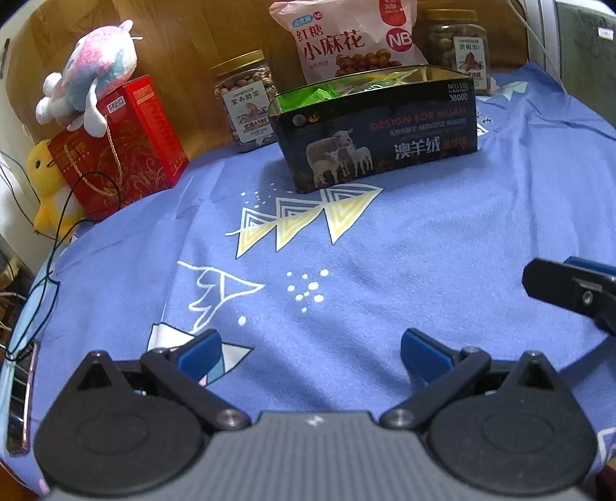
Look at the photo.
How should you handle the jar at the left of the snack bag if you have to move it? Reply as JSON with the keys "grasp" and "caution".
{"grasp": "close the gripper around the sides of the jar's body", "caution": "keep it upright, don't squeeze too hard, and avoid knocking the box next to it"}
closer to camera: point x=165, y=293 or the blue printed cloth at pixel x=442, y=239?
the blue printed cloth at pixel x=442, y=239
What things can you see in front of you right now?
I can see a table with a patterned cloth, two jars, a snack bag, a dark open box, a red box, two plush toys and some black cables.
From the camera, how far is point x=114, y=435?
0.043 metres
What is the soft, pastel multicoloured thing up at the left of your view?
It is a plush toy with white legs, sitting on top of a box.
